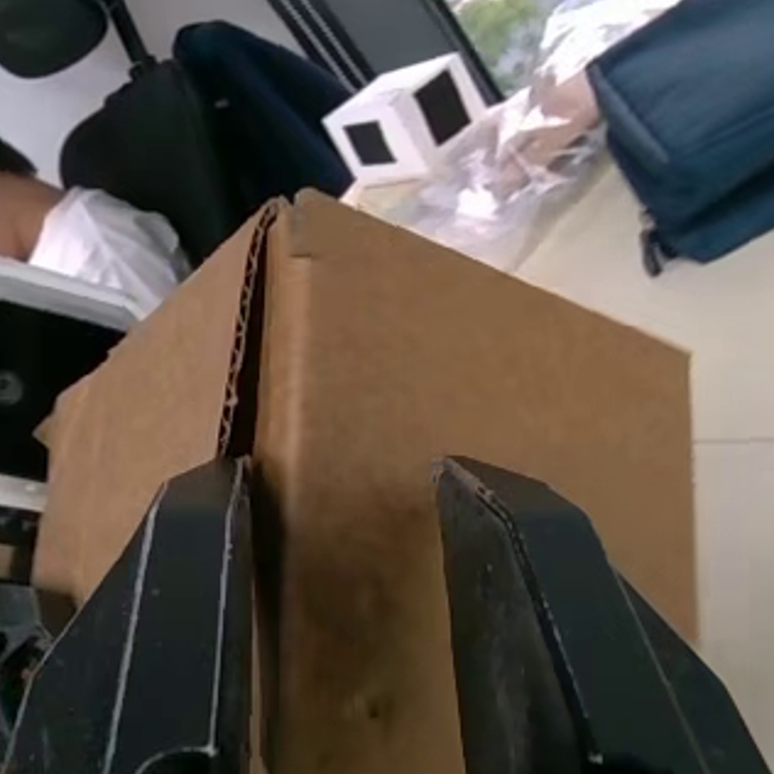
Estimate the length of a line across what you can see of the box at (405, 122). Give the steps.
Actual span ~ 12.0 cm
Endpoints: (347, 160), (471, 82)
Span in pixels = sqrt((471 - 347)**2 + (160 - 82)**2) = 146 px
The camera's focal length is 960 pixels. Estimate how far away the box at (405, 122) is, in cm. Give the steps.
Distance from the camera = focal length * actual span / span in pixels = 960 * 12.0 / 146 = 78.9 cm
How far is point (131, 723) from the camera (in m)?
0.062
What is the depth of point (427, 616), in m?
0.101
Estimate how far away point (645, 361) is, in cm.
14.0
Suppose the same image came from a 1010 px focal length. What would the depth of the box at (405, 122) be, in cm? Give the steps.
Distance from the camera = focal length * actual span / span in pixels = 1010 * 12.0 / 146 = 83.0 cm
